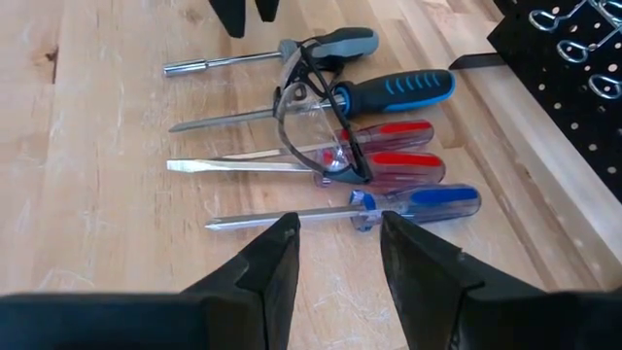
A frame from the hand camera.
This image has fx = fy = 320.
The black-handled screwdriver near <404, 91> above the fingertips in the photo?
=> Yes
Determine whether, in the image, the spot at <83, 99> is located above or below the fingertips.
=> Above
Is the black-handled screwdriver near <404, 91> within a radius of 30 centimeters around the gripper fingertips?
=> Yes
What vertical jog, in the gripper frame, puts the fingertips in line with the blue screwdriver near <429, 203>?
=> Down: 1.7 inches
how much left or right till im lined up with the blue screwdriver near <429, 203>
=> Right: 3.0 inches
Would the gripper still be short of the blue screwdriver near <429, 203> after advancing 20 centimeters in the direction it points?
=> No
